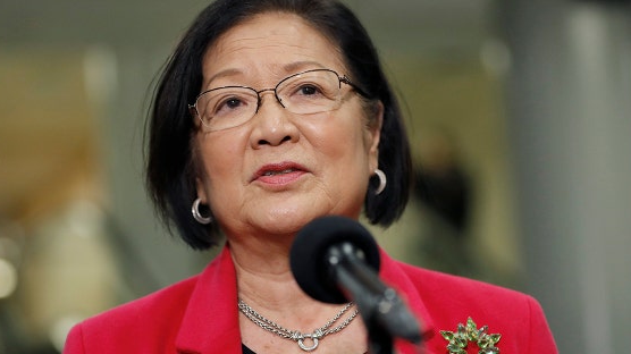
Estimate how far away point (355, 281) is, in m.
1.991
